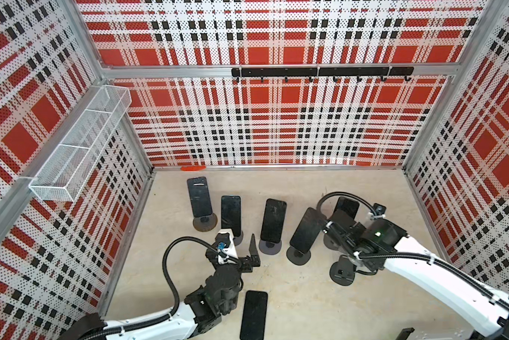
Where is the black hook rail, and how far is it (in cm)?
(309, 72), 89.6 cm
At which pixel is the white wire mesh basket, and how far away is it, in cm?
(62, 178), 69.4 cm
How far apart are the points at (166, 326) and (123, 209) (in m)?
0.694
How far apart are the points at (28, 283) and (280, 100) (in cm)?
91.7
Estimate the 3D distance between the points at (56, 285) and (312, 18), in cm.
103.5
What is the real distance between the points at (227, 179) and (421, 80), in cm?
82.8
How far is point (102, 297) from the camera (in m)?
0.919
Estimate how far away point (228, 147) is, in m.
1.214
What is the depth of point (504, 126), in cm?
76.8
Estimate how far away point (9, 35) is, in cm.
60.6
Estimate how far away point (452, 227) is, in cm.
99.1
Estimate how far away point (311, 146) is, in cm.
122.2
